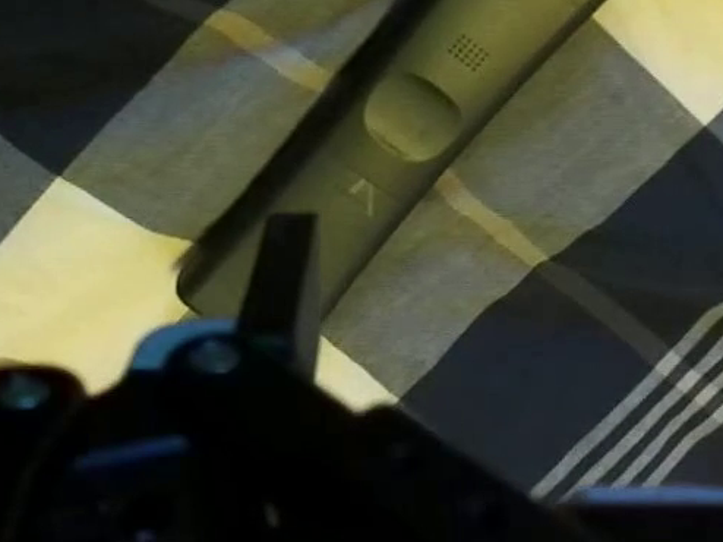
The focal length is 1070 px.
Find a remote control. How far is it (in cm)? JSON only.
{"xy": [411, 112], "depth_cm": 34.1}
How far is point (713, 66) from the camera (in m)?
0.349
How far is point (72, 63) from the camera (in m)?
0.350
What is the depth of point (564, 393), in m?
0.392
